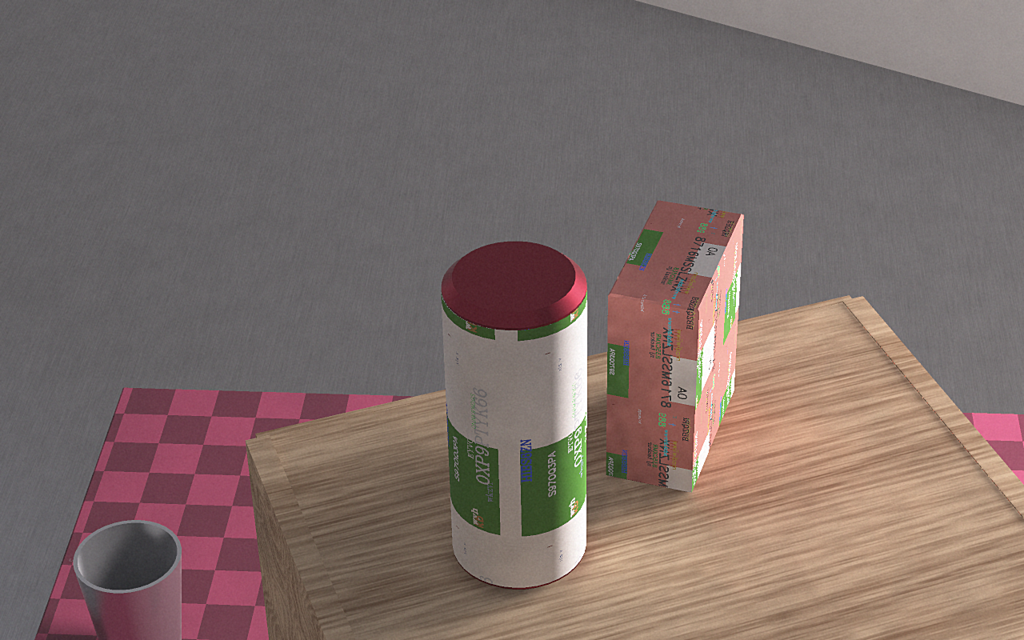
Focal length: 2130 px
is the spot at pixel (69, 365) behind the can at (516, 412) depth-wise
Answer in JSON.
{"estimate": true}

Is the box at (672, 344) more than 0.6 metres from where the picture was taken? Answer in JSON.
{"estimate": true}

Given the spot at pixel (58, 547) and the spot at pixel (831, 596), return the one farther from the camera. Answer in JSON.
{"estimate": "spot at pixel (58, 547)"}

